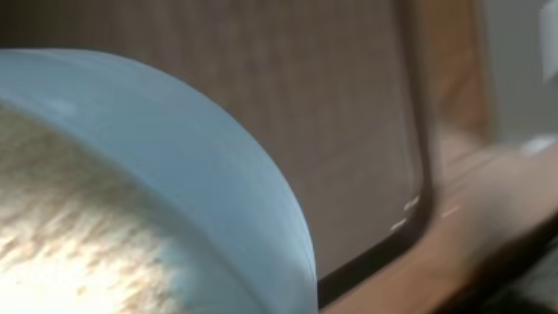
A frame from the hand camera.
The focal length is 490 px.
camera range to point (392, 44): 0.345m
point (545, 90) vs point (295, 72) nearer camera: point (295, 72)
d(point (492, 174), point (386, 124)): 0.150m
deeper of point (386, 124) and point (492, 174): point (492, 174)
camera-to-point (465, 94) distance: 0.399m
